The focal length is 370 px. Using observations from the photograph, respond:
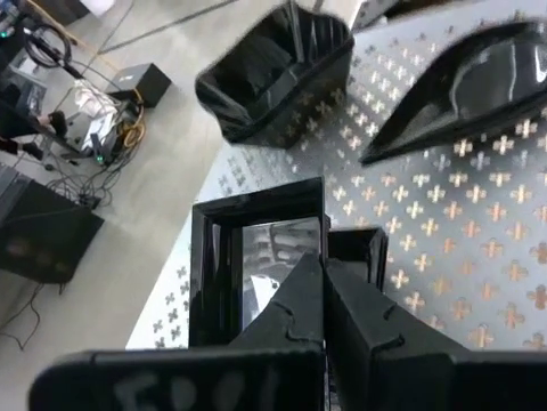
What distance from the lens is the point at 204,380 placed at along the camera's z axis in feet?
0.119

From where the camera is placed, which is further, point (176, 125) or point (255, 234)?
point (176, 125)

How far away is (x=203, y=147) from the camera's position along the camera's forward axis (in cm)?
213.2

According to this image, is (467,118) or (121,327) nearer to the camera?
(467,118)

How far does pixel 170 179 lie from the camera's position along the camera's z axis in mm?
2149

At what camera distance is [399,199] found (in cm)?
18.4

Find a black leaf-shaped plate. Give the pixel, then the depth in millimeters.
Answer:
(472, 85), 164 millimeters

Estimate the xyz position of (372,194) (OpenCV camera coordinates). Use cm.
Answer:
(5.3, -0.6, 19.5)

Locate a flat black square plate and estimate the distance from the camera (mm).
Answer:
[250,268], 133 mm

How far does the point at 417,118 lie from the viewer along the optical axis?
6.49 inches

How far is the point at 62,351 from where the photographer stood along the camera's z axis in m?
1.879

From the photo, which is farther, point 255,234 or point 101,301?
point 101,301

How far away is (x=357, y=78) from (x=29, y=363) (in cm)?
236.8

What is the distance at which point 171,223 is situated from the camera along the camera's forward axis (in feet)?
6.331

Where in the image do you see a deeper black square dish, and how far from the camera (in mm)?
(271,74), 267 mm

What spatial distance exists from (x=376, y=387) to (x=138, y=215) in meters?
2.224

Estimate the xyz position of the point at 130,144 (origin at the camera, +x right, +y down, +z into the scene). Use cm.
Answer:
(-99.5, -42.6, 263.1)

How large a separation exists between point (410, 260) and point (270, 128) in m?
0.110

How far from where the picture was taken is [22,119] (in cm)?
242.0

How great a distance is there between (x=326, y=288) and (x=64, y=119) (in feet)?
10.101
